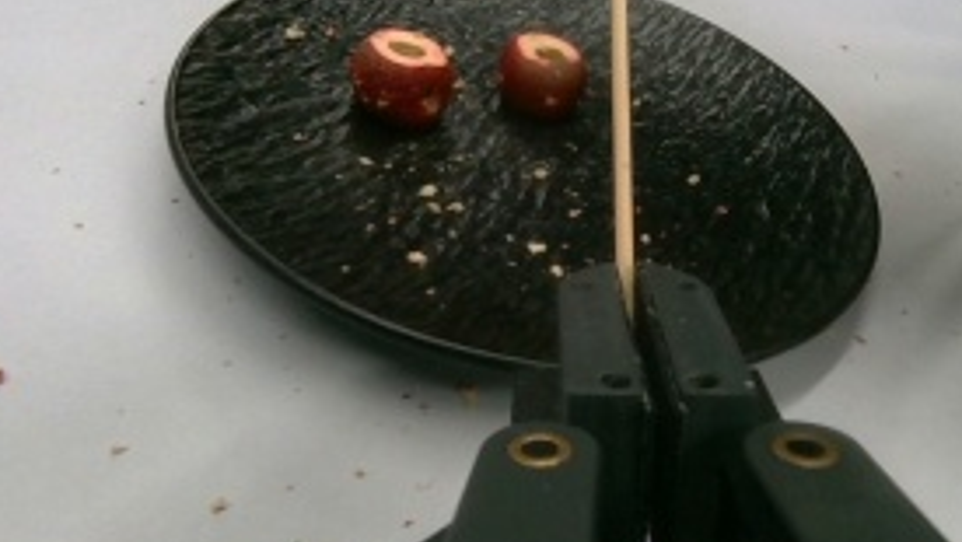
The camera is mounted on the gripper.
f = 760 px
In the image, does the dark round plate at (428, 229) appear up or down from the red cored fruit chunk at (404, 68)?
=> down
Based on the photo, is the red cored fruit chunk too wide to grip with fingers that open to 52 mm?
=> no
